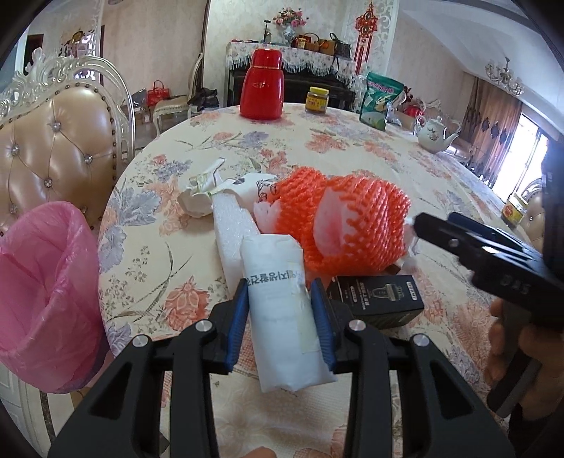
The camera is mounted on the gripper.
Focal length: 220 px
(1) Out of the black box located at 376,303 and the white foam roll located at 282,310, which is closer in?
Solution: The white foam roll.
(2) Out of the spot at 338,148 and the white foam block located at 231,240, which is closer in?
Solution: The white foam block located at 231,240.
(3) Out of the spot at 275,297 and the spot at 374,348, which is closer in?
Solution: The spot at 374,348.
(4) Out of the spot at 141,114 and the spot at 305,159, which is closer in?
Solution: The spot at 305,159.
(5) Out of the spot at 96,277 and the spot at 347,55, which is closer in?
Solution: The spot at 96,277.
